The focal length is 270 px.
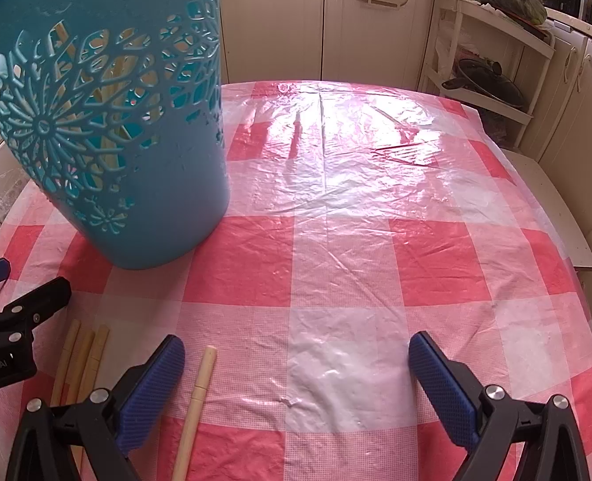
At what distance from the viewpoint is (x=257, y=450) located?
0.082 meters

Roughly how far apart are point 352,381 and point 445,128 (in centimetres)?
24.9

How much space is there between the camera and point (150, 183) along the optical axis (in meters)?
0.098

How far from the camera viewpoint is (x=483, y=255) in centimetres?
13.6

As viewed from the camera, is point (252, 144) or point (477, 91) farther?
point (477, 91)

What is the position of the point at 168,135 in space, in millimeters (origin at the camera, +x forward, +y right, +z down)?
(90, -48, -41)

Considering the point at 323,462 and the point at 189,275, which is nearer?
the point at 323,462

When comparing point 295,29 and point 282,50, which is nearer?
point 295,29

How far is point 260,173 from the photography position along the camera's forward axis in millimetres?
181

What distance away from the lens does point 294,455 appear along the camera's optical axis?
81 millimetres

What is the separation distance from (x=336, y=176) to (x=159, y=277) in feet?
0.417

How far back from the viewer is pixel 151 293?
12.6 cm

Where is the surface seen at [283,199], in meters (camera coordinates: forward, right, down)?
(0.165, -0.008, -0.025)

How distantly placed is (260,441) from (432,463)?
73 mm

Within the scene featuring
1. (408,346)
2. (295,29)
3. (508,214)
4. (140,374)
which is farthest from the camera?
(295,29)

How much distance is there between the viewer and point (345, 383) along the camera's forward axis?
0.099 metres

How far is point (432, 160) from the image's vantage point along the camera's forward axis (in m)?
0.192

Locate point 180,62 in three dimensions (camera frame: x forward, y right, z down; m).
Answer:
(0.074, -0.040, -0.063)

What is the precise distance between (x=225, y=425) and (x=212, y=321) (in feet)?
0.158

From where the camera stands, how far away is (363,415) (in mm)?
90

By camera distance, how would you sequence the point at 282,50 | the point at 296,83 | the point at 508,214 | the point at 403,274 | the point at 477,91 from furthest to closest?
the point at 282,50 > the point at 477,91 > the point at 296,83 > the point at 508,214 > the point at 403,274

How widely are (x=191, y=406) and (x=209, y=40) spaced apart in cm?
15.1

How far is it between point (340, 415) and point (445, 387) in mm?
44
